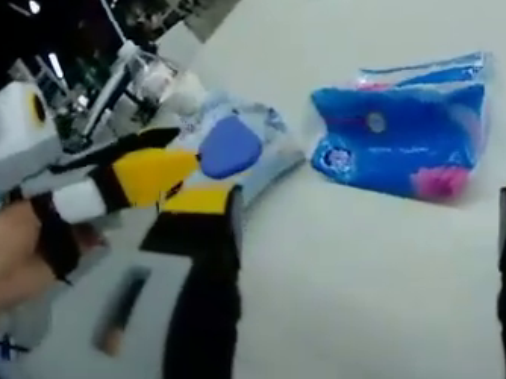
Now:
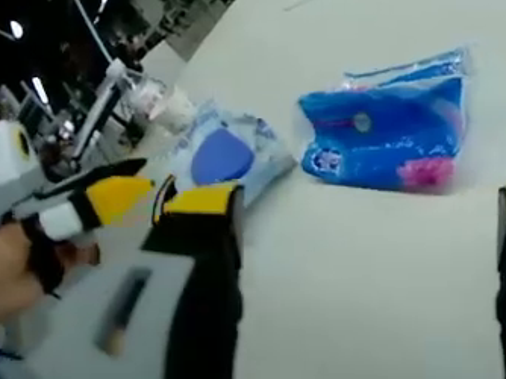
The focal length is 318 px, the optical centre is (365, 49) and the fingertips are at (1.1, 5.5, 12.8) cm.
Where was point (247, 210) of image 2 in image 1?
[248, 208]
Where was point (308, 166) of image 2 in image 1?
[317, 163]
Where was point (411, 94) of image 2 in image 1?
[430, 98]
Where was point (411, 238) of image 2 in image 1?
[420, 248]
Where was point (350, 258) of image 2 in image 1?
[355, 263]
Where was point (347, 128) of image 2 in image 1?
[360, 126]
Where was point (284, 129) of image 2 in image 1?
[294, 123]
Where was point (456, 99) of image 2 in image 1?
[477, 107]
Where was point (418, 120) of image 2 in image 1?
[436, 126]
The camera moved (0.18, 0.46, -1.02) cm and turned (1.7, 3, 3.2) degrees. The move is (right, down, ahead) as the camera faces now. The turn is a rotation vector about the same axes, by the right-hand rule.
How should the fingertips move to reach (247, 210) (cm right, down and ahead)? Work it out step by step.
Match in image 1: (248, 208)
Lens distortion: too large to triangulate
Depth by eye ≈ 25.9 cm
Right of the camera ≈ -11.2 cm
Down from the camera ≈ 15.2 cm
From the fingertips = (right, down, depth) - fingertips = (-11.2, 15.2, 25.9) - (1.1, 5.5, 12.8) = (-12.3, 9.7, 13.1) cm
Is that point where the fingertips would close? no
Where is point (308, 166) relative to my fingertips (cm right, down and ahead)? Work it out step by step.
Match in image 1: (317, 163)
Lens distortion: small
With the camera's turn undone = (317, 163) rotated by (-1.7, -3, -3.2) degrees = (306, 178)
Disparity in y = 178 - 166 = 12 px
Pixels from centre = 178 - 49 = 129 px
Depth = (focal length * move down - pixels from centre * move ahead) / disparity = (318 * 0.46 - 129 * (-1.02)) / 12 = (146.28 - (-131.58)) / 12 = 277.86 / 12 = 23.2 cm
Right of the camera ≈ -4.5 cm
Down from the camera ≈ 9.0 cm
From the fingertips = (right, down, depth) - fingertips = (-4.5, 9.0, 23.2) - (1.1, 5.5, 12.8) = (-5.6, 3.5, 10.4) cm
Is that point where the fingertips would close? no
